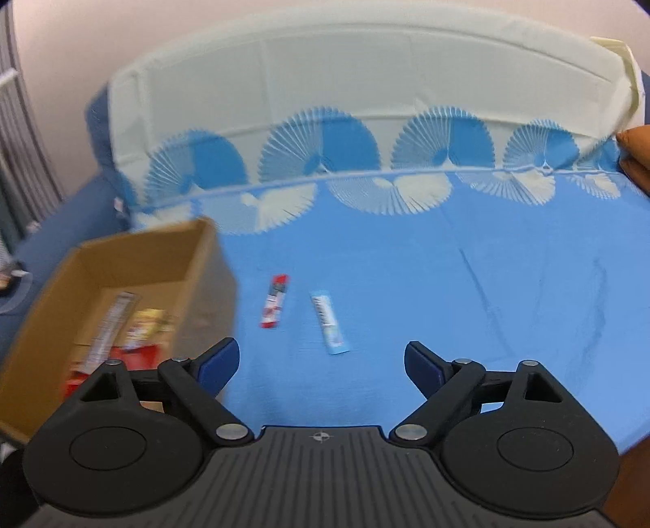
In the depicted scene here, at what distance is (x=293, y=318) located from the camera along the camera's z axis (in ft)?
1.304

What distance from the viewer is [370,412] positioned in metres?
0.289

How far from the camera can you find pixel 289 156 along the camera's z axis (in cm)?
62.5

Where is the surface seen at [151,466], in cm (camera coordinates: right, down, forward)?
(-3.2, 3.6, 4.2)

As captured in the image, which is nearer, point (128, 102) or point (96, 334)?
point (96, 334)

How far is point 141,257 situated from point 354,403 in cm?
37.0

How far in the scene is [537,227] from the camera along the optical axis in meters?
0.458

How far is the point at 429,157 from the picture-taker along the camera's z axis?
2.052 ft

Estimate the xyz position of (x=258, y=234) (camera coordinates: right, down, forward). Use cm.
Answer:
(-11.9, -7.0, 55.5)

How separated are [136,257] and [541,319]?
596 mm

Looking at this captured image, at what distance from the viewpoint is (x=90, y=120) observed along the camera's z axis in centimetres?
52.2

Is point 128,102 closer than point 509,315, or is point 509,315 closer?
point 509,315

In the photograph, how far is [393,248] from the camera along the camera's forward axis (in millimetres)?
471

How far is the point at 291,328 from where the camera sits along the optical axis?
0.386 meters

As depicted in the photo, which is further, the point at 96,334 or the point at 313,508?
the point at 96,334

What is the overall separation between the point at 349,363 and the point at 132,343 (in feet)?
0.804

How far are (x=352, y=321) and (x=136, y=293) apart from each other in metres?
0.348

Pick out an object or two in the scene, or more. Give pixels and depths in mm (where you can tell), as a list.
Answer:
- blue bedspread [466,284]: 395 mm
- red-and-white snack bar [274,301]: 421 mm
- orange cushion [636,154]
- light blue snack bar [330,322]: 380 mm
